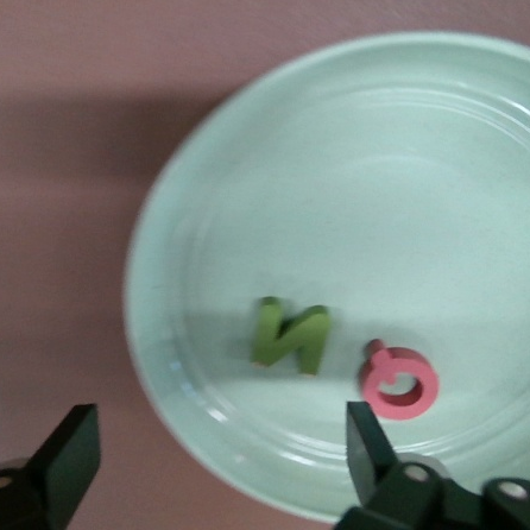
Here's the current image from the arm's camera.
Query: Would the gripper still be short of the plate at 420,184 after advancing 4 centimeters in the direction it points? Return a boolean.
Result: false
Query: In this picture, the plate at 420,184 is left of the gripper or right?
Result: right
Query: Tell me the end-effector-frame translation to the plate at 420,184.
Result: right by 7.4 centimeters; up by 8.1 centimeters; forward by 1.7 centimeters
